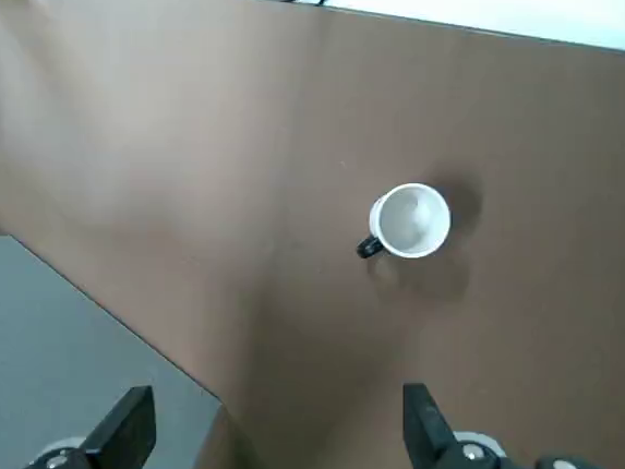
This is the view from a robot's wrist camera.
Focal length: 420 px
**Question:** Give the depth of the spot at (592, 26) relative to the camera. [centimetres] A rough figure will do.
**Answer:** 63 centimetres

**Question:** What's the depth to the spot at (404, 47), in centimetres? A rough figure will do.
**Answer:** 62 centimetres

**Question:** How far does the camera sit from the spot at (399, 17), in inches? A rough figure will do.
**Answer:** 24 inches

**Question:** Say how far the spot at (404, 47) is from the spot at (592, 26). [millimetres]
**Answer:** 281 millimetres

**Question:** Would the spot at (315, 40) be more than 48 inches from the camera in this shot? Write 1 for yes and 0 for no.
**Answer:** 0

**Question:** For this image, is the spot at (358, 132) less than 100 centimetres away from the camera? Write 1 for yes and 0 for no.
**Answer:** 1

